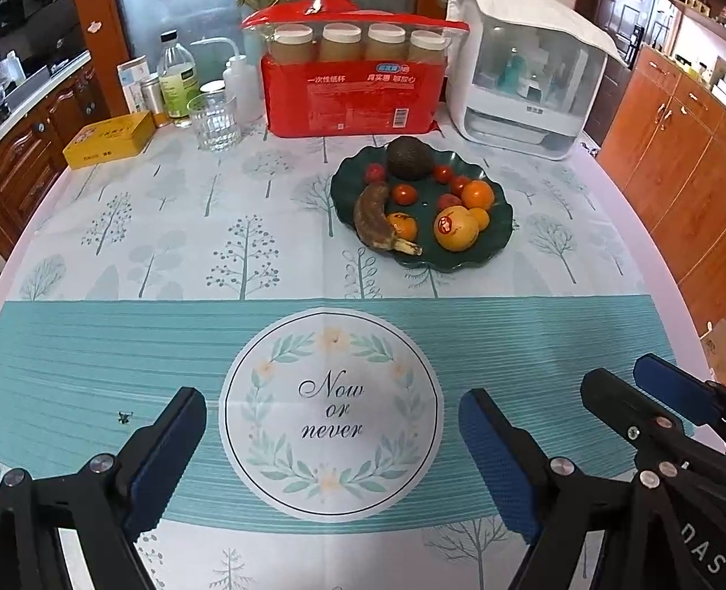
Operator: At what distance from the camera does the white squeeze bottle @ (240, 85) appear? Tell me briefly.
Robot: Around 499 millimetres.
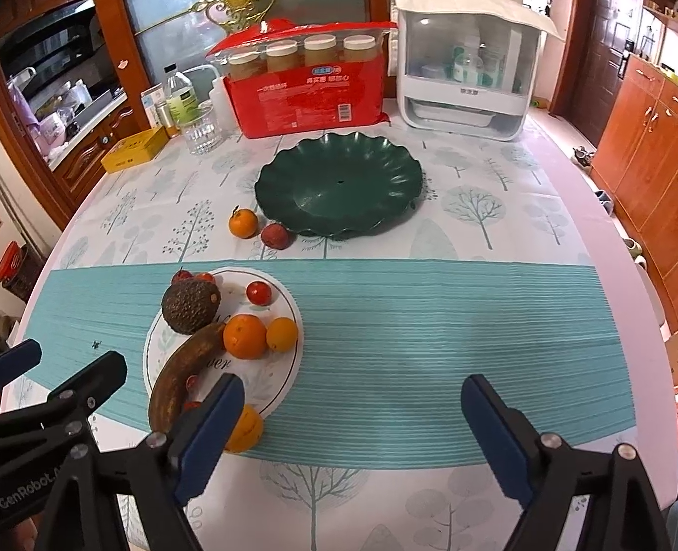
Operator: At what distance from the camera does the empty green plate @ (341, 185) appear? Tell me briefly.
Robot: Around 433 millimetres.
